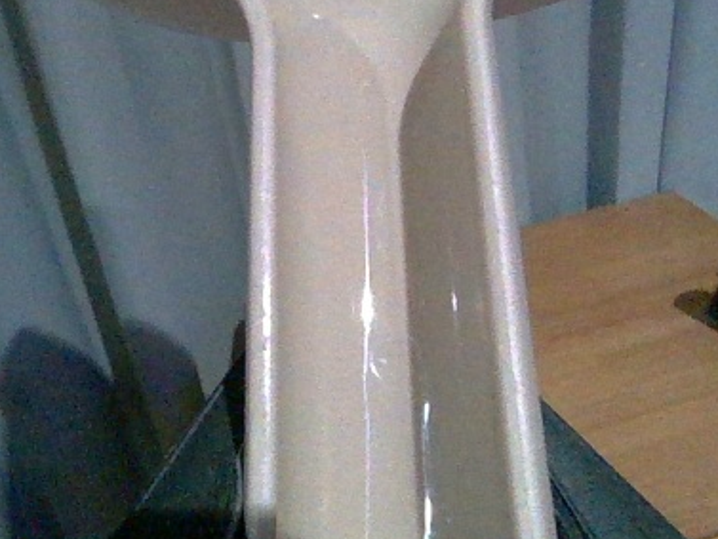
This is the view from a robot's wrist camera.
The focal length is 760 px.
<question>How far off is pixel <526, 501> from whoever took this picture?</question>
<answer>The z-distance from the camera to pixel <526, 501> is 0.070 meters.</answer>
<question>If I drew a straight line from pixel <549, 385> to pixel <526, 501>, how long would it be?</question>
<answer>Pixel <549, 385> and pixel <526, 501> are 0.586 meters apart.</answer>
<question>Find the distance between pixel <322, 212> and the camera.</question>
<answer>The distance from the camera to pixel <322, 212> is 0.093 meters.</answer>
<question>What is the Euclidean distance between pixel <322, 212> and pixel <412, 109>?</question>
<answer>From pixel <322, 212> to pixel <412, 109> it is 0.020 meters.</answer>
